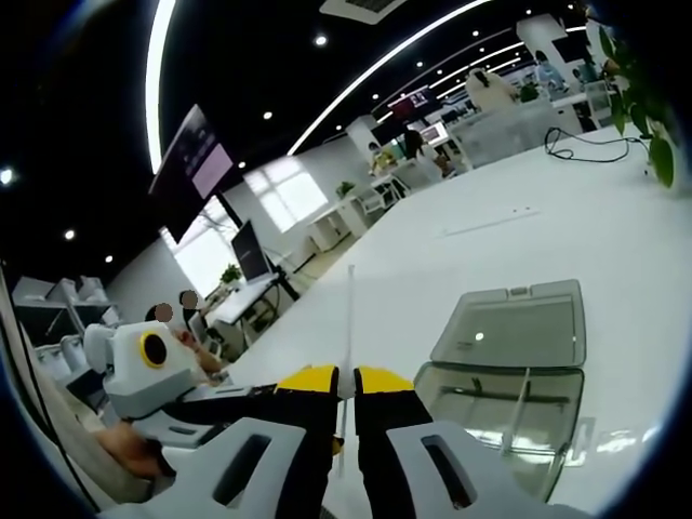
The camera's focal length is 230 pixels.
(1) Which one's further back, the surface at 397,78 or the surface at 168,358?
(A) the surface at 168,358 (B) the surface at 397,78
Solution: B
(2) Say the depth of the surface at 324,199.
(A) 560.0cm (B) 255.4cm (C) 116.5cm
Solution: A
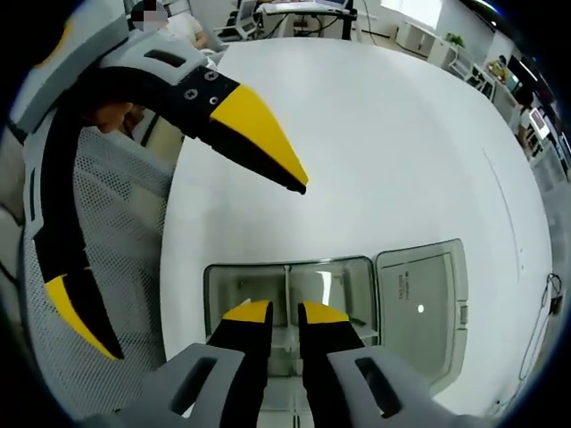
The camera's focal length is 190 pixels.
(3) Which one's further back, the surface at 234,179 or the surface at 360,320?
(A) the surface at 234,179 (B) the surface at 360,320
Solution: A
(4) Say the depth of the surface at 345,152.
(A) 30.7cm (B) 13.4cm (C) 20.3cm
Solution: C
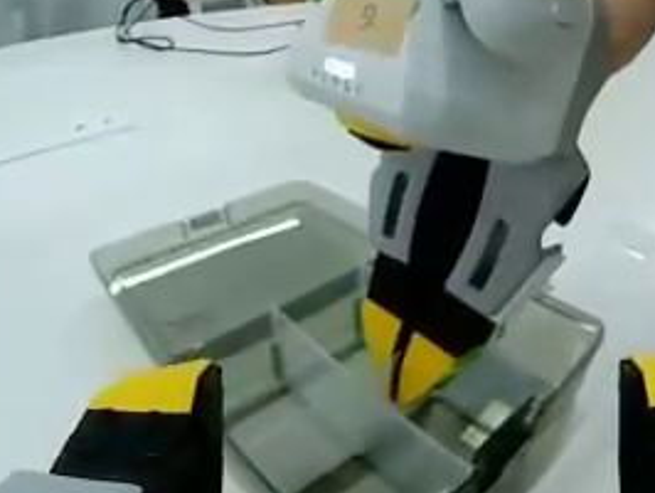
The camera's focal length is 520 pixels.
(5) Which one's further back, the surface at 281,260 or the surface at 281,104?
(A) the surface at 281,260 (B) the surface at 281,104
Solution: B
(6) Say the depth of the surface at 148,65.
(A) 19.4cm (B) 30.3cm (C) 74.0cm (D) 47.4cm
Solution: C
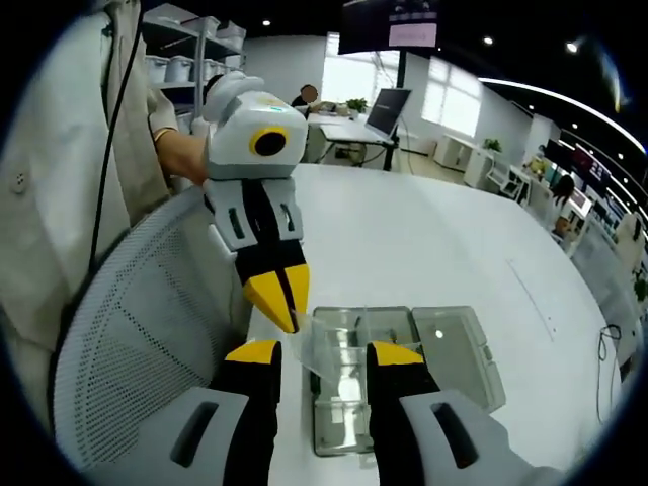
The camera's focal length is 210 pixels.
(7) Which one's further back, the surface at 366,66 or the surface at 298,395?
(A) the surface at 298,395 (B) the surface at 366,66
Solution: B
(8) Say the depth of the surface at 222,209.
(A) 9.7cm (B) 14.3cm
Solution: B
